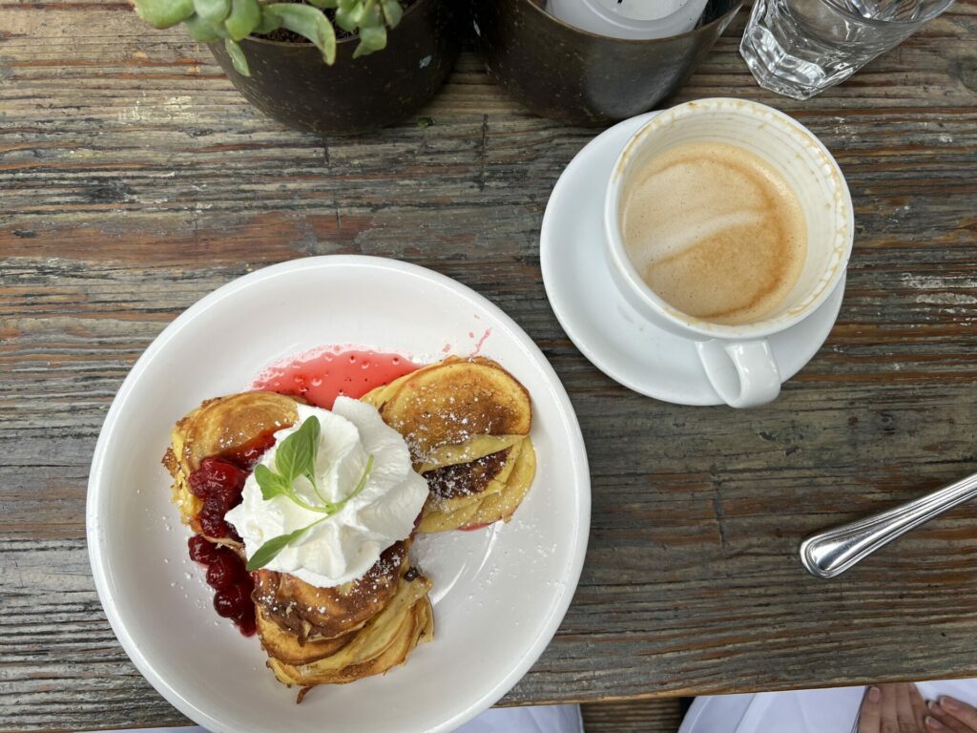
> I'd like the distance from the camera to the green herb garnish. [cm] Roughly is fine.
35 centimetres.
> Is the white saucer less than 50 centimetres out from the lens?
Yes.
> Estimate, in the real 3D scene, the distance from the green herb garnish seen at column 283, row 481 to the white saucer seen at column 610, row 309. [cm] Roughly is fine.
17 centimetres.
> For this image, determine the depth of the stack of pancakes seen at column 392, row 595. [cm] Roughly is fine.
39 centimetres.
> Farther one, the surface at column 491, row 201 or the white coffee cup?
The surface at column 491, row 201.
